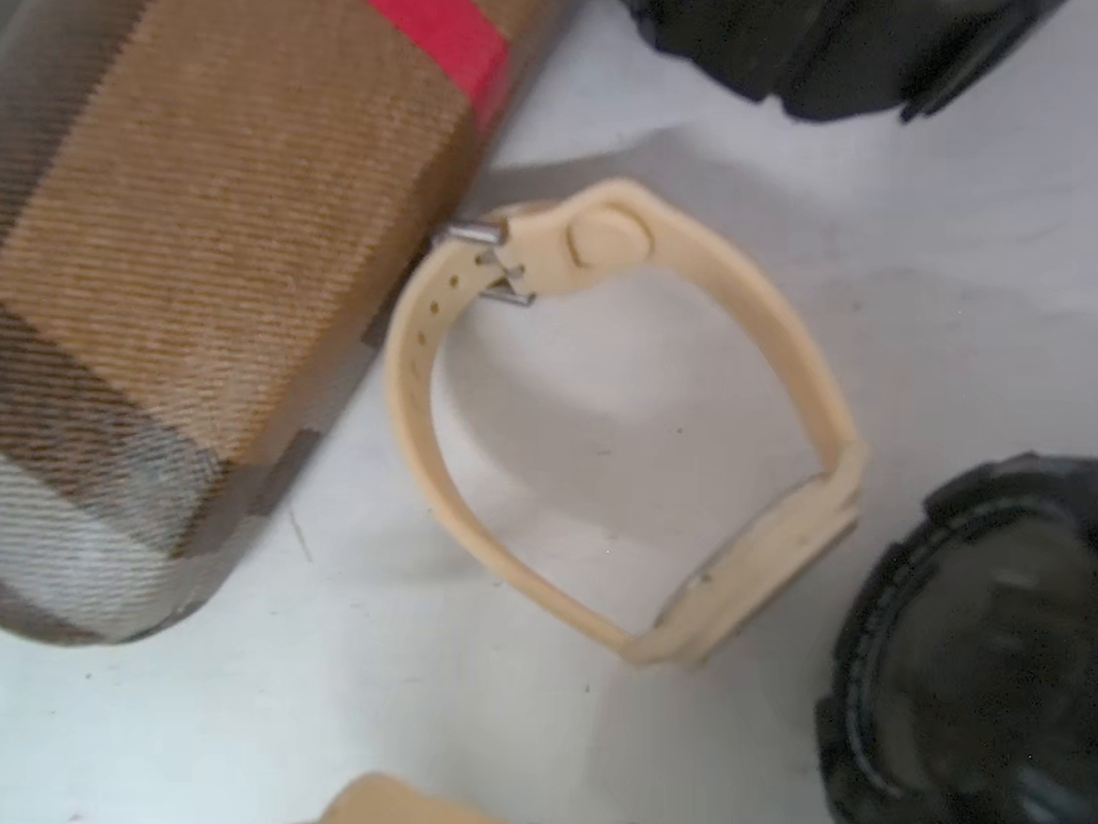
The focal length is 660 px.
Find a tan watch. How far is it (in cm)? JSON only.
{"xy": [540, 247], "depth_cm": 10.3}
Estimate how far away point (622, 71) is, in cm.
11.8
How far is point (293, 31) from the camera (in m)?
0.087
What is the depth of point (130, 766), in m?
0.122
